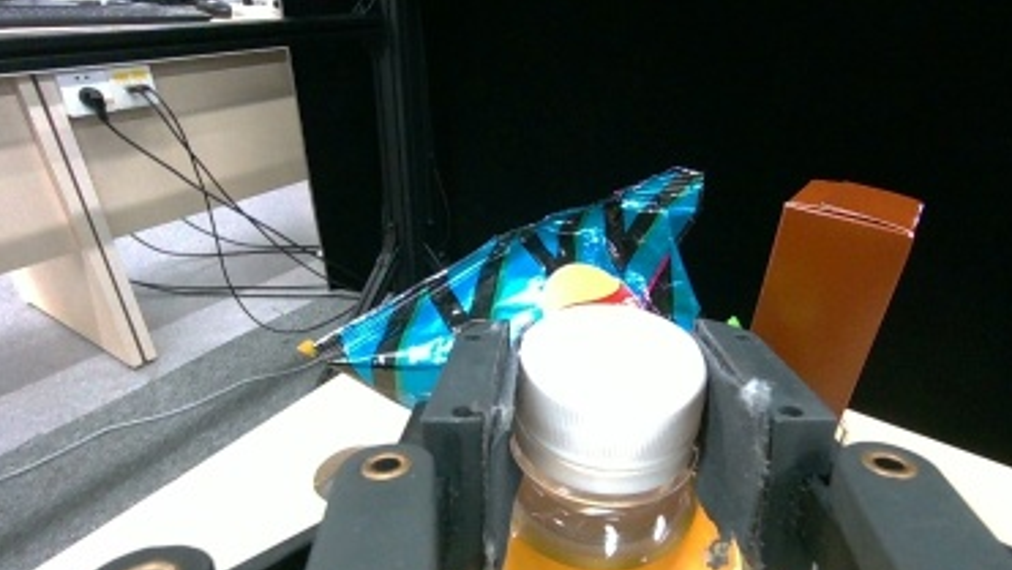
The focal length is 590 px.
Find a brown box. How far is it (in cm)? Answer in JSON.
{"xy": [844, 238], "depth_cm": 23.0}
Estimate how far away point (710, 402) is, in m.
0.089
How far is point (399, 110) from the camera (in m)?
1.226
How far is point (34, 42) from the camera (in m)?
0.735
